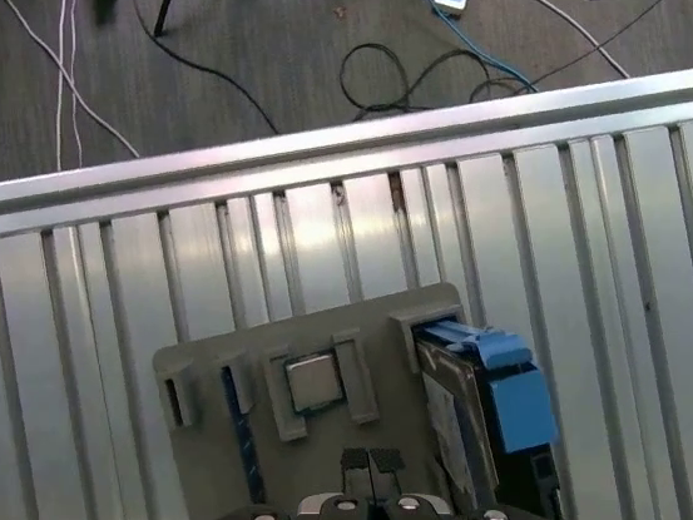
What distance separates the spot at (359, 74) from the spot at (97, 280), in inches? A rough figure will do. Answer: 40 in
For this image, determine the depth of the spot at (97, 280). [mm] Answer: 333 mm
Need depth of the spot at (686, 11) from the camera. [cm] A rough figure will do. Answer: 127 cm
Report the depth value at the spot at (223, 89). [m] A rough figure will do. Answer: 1.20 m
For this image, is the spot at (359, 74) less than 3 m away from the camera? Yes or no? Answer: yes
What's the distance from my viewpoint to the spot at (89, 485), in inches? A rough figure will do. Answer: 13 in
